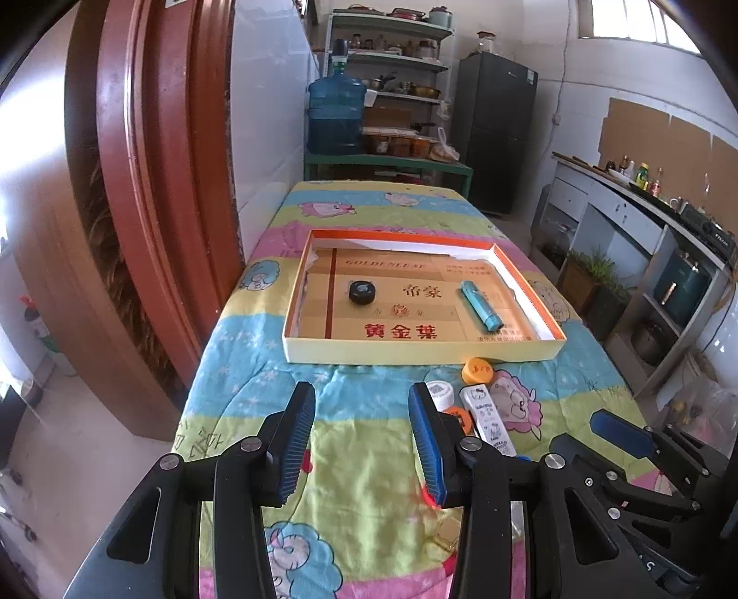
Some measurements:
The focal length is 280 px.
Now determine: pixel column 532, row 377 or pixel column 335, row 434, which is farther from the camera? Pixel column 532, row 377.
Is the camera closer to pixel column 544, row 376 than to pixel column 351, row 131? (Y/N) Y
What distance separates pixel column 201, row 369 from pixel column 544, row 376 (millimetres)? Somewhere around 358 mm.
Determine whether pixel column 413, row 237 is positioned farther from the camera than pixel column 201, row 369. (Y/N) Y
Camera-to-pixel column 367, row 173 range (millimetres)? The camera is 1897 mm from pixel column 367, row 173.
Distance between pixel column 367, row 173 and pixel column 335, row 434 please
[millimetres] ~2036 mm
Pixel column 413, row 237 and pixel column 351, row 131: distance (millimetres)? About 1020 mm, straight-line.
